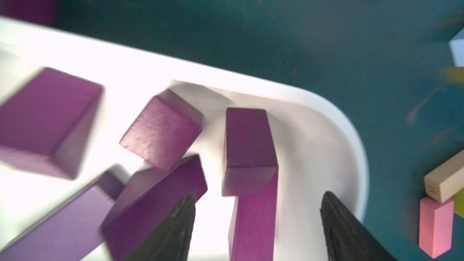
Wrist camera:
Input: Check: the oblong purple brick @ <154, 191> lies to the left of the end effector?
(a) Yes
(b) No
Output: (a)
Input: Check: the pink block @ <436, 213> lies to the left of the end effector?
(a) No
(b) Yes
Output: (a)
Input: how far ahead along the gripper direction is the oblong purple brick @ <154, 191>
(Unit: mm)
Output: 5mm
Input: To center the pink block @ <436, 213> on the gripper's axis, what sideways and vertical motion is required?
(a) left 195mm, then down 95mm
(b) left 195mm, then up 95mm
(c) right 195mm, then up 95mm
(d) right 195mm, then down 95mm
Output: (d)
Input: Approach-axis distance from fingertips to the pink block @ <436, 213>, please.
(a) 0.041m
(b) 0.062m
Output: (b)
